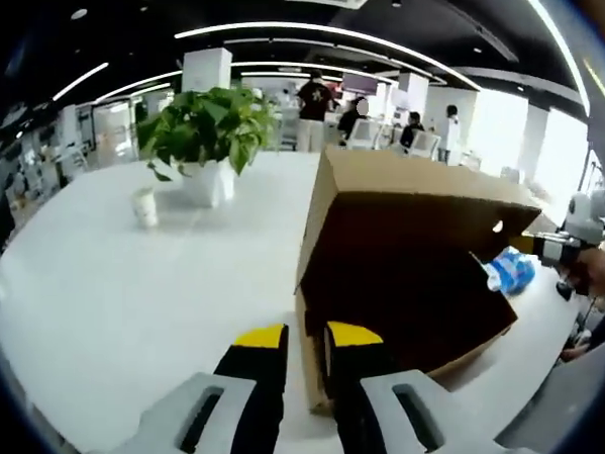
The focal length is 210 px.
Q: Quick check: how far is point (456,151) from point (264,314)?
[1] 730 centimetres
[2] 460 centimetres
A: [2] 460 centimetres
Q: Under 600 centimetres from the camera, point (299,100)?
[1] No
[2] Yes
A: [2] Yes
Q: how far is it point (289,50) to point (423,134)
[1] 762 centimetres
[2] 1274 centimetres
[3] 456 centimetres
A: [3] 456 centimetres
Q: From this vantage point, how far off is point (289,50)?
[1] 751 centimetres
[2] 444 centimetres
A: [2] 444 centimetres
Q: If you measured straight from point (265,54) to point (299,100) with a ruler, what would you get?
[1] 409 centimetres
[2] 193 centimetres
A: [1] 409 centimetres
